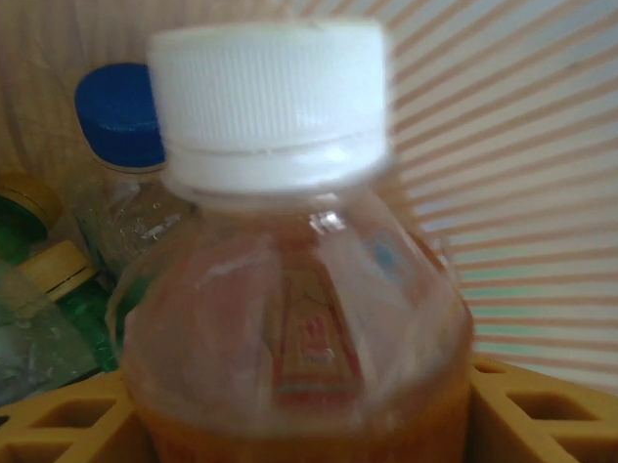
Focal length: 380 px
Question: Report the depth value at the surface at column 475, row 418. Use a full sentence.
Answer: The distance from the camera to the surface at column 475, row 418 is 6.9 centimetres.

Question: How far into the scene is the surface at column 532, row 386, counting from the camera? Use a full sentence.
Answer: The surface at column 532, row 386 is at a depth of 7.2 centimetres.

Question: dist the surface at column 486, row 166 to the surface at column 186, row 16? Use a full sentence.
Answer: The distance from the surface at column 486, row 166 to the surface at column 186, row 16 is 9.1 centimetres.

